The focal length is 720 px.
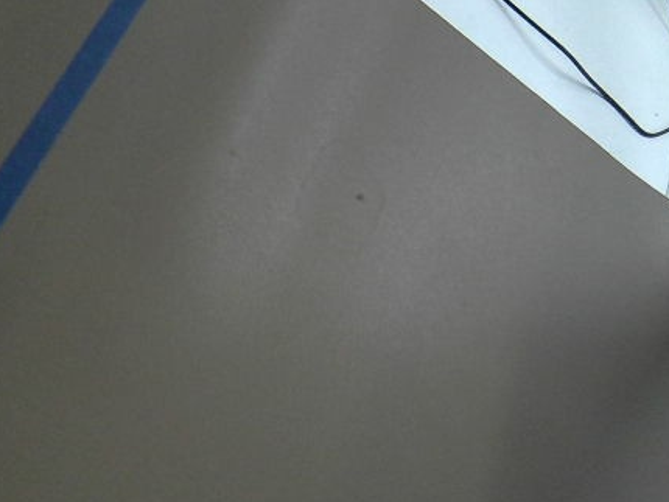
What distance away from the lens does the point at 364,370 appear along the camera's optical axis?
30.8 centimetres

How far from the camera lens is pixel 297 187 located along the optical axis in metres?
0.32

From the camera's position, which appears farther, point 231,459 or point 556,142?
point 556,142

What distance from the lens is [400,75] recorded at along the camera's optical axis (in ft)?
1.17

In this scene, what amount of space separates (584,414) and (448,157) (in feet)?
0.48

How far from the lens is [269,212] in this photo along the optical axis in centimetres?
30.6

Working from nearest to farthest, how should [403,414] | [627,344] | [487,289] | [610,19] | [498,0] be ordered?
[403,414] → [487,289] → [627,344] → [498,0] → [610,19]

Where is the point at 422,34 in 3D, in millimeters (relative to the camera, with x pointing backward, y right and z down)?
(-369, 44, -108)

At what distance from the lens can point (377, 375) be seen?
1.017ft

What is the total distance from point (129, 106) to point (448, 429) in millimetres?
190

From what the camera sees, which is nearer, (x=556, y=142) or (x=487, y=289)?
(x=487, y=289)

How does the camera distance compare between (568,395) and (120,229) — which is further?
(568,395)

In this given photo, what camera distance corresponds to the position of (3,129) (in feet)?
0.88

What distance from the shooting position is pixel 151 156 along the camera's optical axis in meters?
0.29

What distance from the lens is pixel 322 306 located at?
0.31m

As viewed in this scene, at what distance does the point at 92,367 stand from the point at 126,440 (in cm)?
2.8

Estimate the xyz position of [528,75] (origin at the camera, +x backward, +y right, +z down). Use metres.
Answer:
(-0.555, 0.148, -0.134)

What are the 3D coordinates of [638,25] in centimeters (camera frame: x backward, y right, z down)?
(-63.3, 26.7, -19.9)

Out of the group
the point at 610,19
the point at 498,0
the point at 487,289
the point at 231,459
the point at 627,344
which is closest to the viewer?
the point at 231,459

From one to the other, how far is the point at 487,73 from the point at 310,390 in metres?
0.20

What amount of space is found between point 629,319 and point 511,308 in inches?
3.36

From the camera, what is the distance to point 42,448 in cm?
24.6

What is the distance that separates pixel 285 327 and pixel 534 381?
0.438 ft
